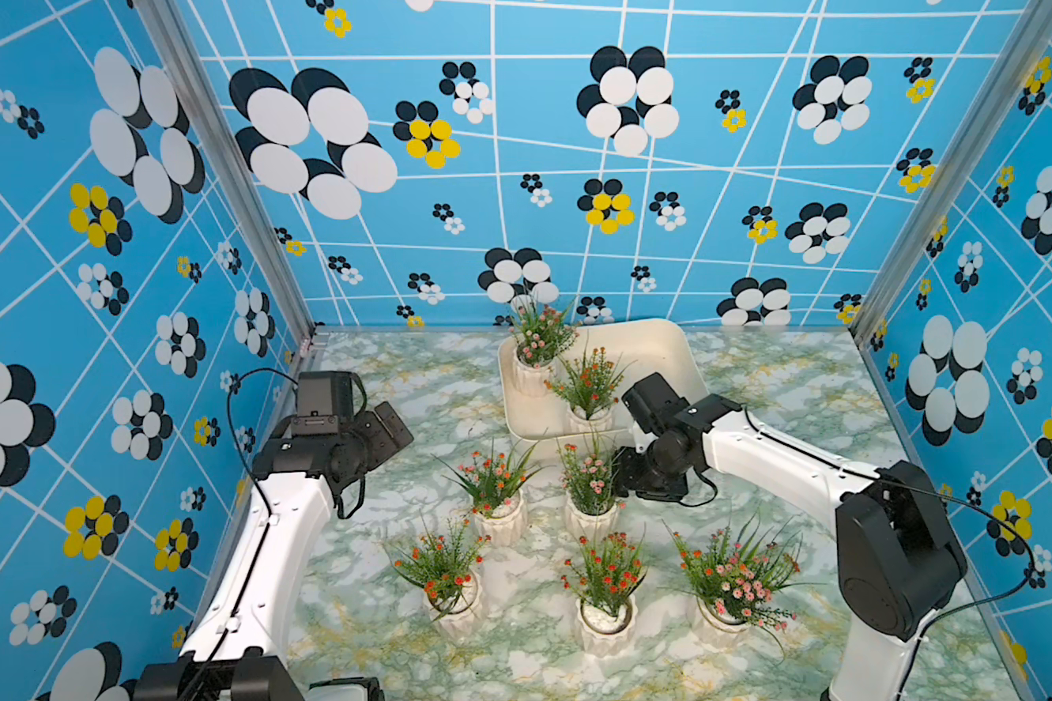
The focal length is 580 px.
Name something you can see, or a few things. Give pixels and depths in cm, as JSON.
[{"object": "front left potted gypsophila", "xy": [448, 567], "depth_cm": 78.7}, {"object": "back left potted gypsophila", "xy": [541, 334], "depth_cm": 102.1}, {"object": "middle left potted gypsophila", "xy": [495, 482], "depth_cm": 85.1}, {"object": "front centre potted gypsophila", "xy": [603, 578], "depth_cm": 73.7}, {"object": "front right pink potted gypsophila", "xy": [740, 582], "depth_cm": 73.5}]
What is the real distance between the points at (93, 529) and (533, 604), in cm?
57.7
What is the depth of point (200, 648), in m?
0.415
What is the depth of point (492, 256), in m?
1.129
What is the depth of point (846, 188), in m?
1.013
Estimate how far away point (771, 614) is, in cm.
76.1
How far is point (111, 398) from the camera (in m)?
0.735
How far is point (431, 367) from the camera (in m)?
1.173
